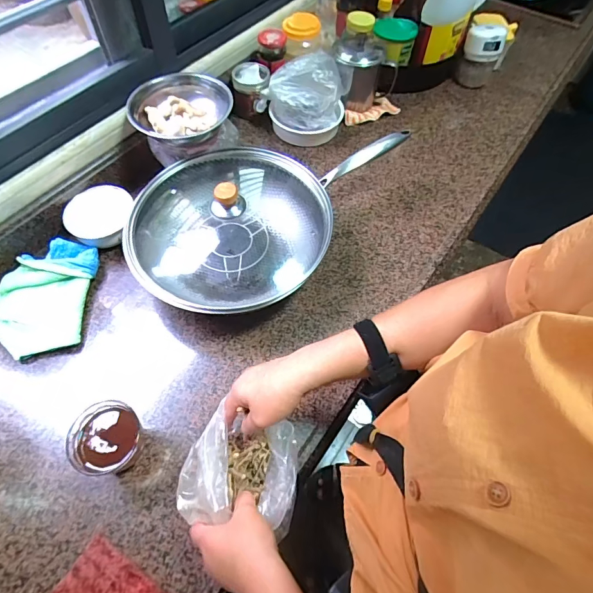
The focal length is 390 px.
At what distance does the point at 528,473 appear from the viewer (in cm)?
21.2

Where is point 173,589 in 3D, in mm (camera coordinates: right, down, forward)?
(-148, 351, 479)

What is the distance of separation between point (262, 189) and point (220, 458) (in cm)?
48.9

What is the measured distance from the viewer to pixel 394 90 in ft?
3.26

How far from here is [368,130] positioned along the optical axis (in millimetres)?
944

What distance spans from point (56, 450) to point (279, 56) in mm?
906

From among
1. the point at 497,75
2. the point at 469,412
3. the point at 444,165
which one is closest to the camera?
the point at 469,412

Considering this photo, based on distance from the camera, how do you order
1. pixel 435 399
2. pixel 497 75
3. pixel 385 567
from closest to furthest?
pixel 435 399, pixel 385 567, pixel 497 75

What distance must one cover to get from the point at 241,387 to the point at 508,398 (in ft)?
0.98

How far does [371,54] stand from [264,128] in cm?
29.5

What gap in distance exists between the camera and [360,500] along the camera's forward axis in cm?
38.5

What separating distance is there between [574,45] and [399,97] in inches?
27.27

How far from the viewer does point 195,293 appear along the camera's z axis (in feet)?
2.16

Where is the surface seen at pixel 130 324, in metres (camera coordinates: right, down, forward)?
(-0.289, 0.047, 0.673)

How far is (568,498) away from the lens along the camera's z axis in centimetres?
19.5

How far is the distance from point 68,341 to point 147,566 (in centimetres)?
33.8

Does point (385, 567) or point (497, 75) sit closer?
point (385, 567)

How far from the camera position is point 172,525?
509mm

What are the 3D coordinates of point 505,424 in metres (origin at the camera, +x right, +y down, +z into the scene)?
(0.119, 0.073, 0.233)

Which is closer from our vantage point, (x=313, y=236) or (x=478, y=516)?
(x=478, y=516)

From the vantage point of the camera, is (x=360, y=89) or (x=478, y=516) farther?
(x=360, y=89)

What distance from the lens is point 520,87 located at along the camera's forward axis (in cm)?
108.0

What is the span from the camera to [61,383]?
23.50 inches
